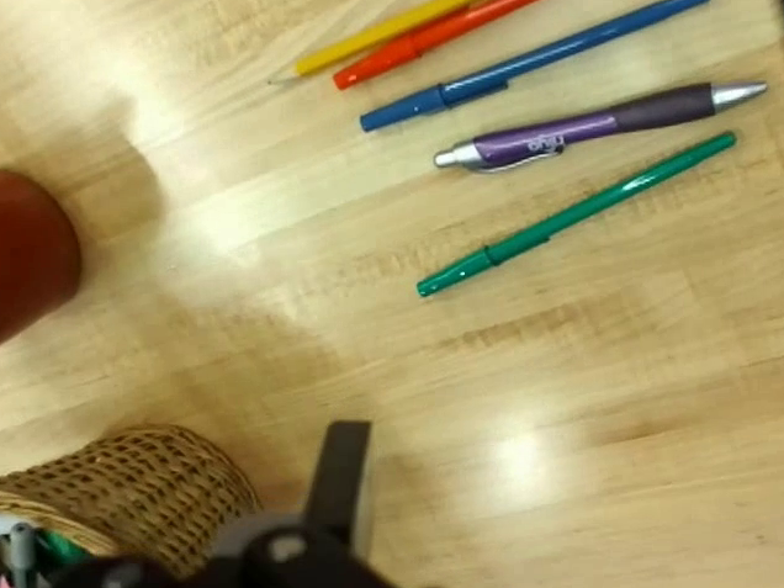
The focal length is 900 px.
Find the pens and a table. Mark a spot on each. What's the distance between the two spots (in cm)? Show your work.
Pens: pixel (584, 132), depth ≈ 37.0 cm
Table: pixel (603, 407), depth ≈ 43.6 cm
Difference in the image plane ≈ 11.8 cm
Depth difference = 43.6 - 37.0 = 6.6 cm
Total distance = √(difference in the image plane² + depth difference²) = √(11.8² + 6.6²) = 13.5 cm
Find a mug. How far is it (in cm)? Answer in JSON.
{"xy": [16, 247], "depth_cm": 42.1}
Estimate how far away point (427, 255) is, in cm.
42.2
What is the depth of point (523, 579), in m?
0.493
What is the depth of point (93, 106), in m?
0.431
